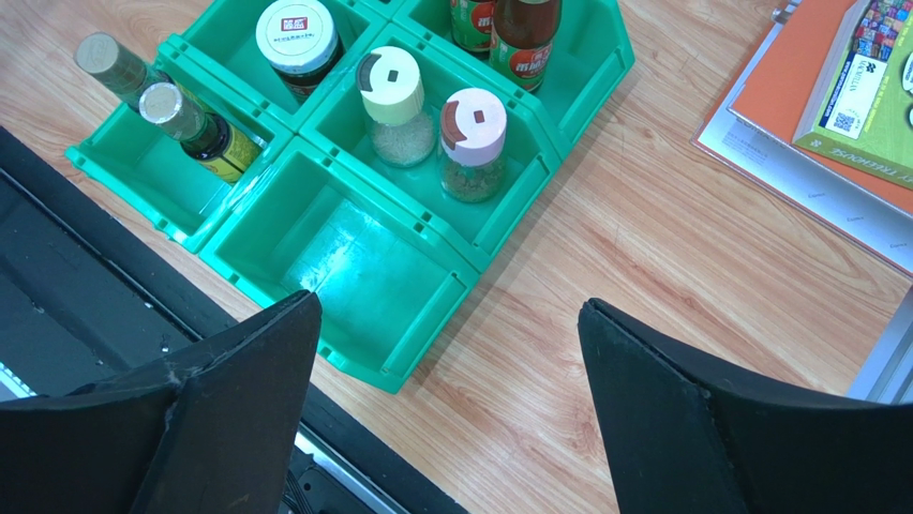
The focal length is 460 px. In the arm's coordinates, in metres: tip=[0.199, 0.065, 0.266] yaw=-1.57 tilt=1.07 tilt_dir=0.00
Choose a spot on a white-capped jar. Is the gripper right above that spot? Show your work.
White-capped jar: pixel (299, 42)
Spot straight below the gripper: (453, 329)
Offset right in the image ≈ -0.118 m
Offset up in the image ≈ 0.215 m
Image right, in the arm's axes = (cos(yaw), sin(yaw)) = (cos(-1.57), sin(-1.57)) = (0.001, -1.000)
Image up, in the arm's axes = (-sin(yaw), cos(yaw)) = (1.000, 0.001)
Move = offset right * image right + offset up * image up = -0.118 * (0.001, -1.000) + 0.215 * (1.000, 0.001) = (0.215, 0.118) m
Goal = tip + move = (0.199, 0.065) + (0.215, 0.118) = (0.414, 0.183) m
Distance to move = sqrt(0.215^2 + 0.118^2) = 0.245 m
Lined up (within 0.02 m)? 0.245 >= 0.02, so no
